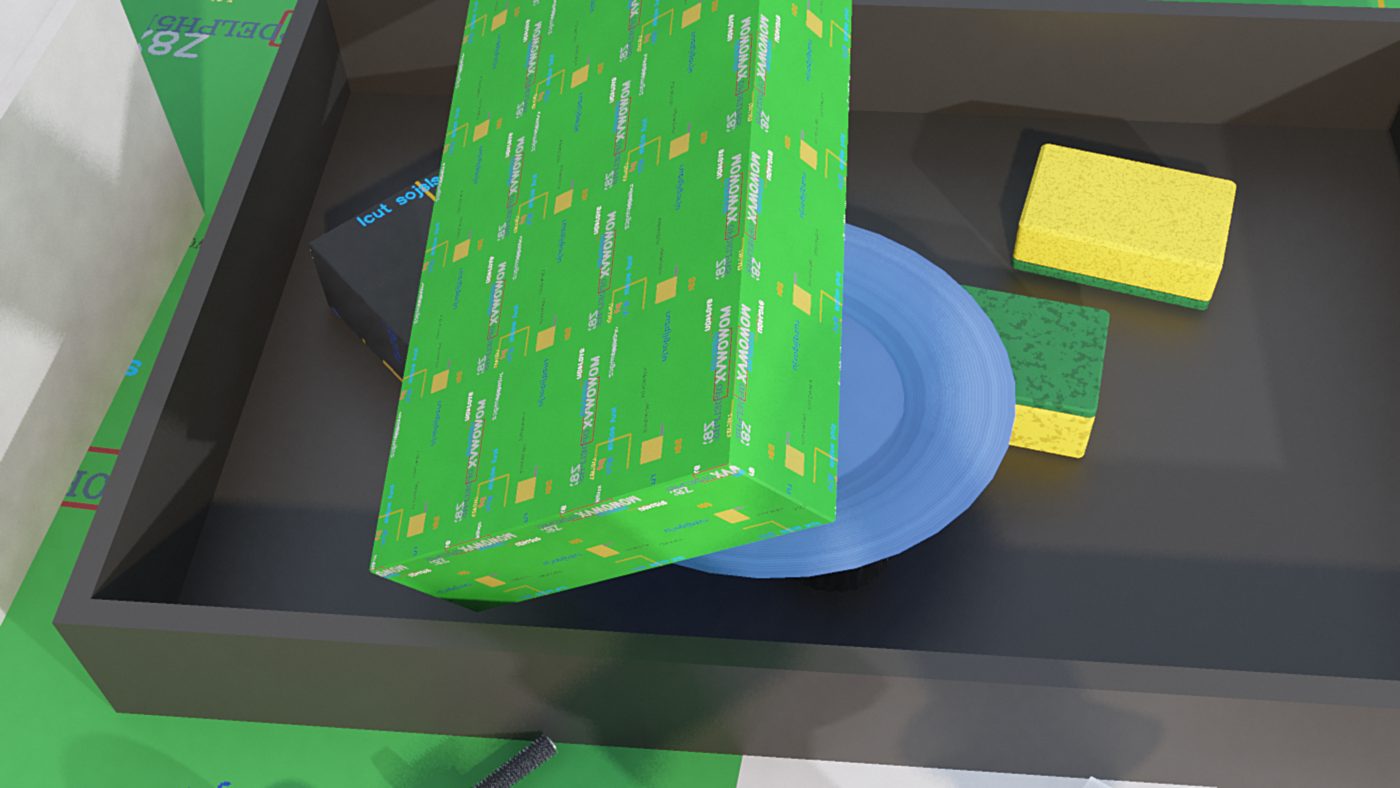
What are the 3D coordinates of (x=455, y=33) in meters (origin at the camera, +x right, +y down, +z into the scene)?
(-0.134, -0.197, 0.834)

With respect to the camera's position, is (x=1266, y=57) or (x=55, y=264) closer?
(x=55, y=264)

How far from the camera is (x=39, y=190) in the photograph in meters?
0.661

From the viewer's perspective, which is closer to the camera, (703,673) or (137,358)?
(703,673)

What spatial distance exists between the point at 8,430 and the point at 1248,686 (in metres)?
0.514

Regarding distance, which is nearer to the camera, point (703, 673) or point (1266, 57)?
point (703, 673)

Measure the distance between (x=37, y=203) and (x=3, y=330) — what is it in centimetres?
5.8

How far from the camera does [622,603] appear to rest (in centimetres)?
66.1

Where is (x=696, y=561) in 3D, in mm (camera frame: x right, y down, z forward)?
(-1, 65, 597)

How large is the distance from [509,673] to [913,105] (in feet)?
1.385

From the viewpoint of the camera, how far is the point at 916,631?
0.649 metres

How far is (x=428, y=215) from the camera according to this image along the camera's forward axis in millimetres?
746

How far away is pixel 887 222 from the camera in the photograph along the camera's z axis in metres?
0.799

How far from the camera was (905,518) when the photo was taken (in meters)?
0.614

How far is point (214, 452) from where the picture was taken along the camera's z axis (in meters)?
0.701

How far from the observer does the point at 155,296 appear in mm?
775

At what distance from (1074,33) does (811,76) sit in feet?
0.956

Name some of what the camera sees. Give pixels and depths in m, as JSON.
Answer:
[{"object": "sponge", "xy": [1125, 226], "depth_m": 0.749}]
